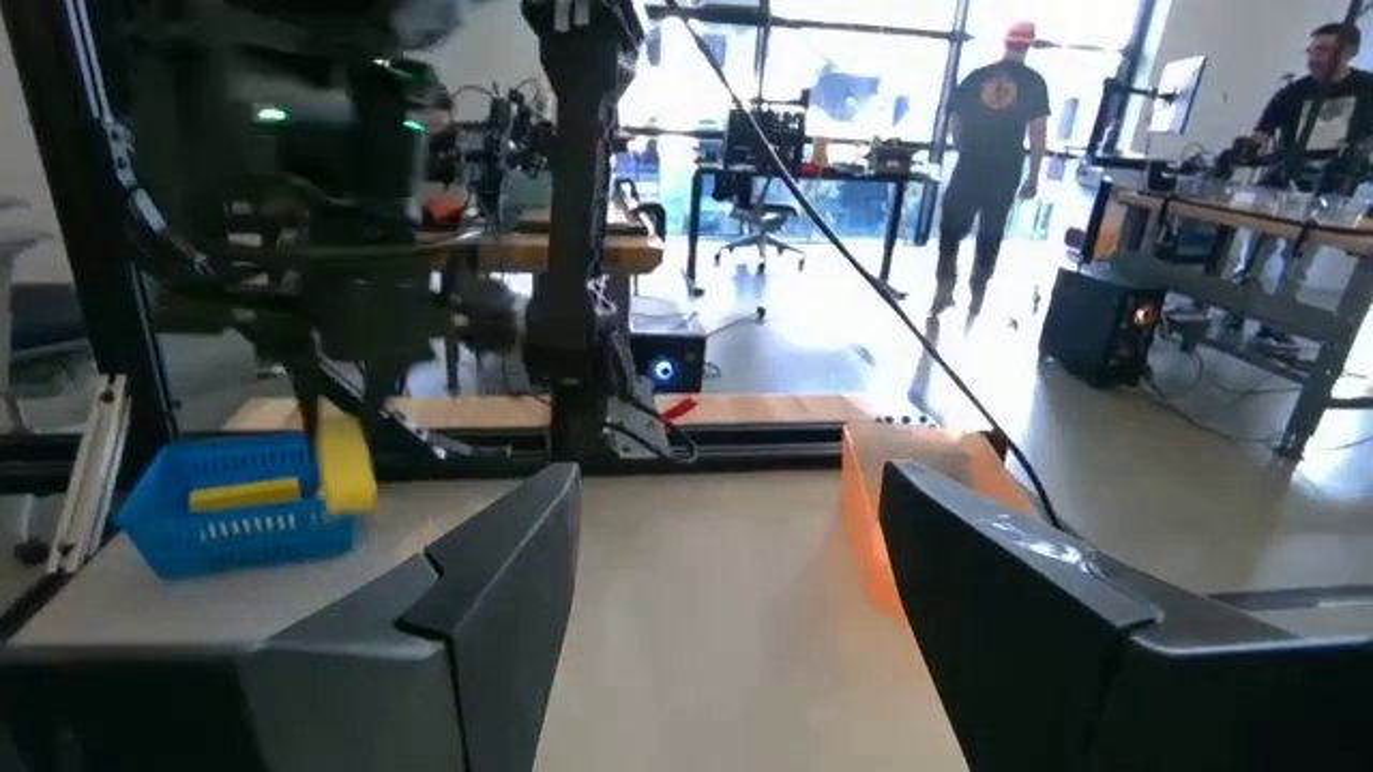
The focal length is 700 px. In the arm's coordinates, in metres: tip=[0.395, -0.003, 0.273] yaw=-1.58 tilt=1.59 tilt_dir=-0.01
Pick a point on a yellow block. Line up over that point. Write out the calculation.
Yellow block: at (340, 447)
Where the gripper would land: below the picture
Gap right in the picture ≈ -0.195 m
Gap up in the picture ≈ 0.256 m
Picture right, in the arm's axes = (cos(yaw), sin(yaw)) = (cos(-1.58), sin(-1.58)) = (-0.009, -1.000)
Picture up, in the arm's axes = (-sin(yaw), cos(yaw)) = (1.000, -0.009)
Move = gap right × picture right + gap up × picture up = -0.195 × (-0.009, -1.000) + 0.256 × (1.000, -0.009) = (0.258, 0.193) m
Goal = tip + move = (0.395, -0.003) + (0.258, 0.193) = (0.653, 0.190) m
Length of the move = √(0.258² + 0.193²) = 0.322 m
Lined up before the move (within 0.02 m)? 0.322 ≥ 0.02, so no
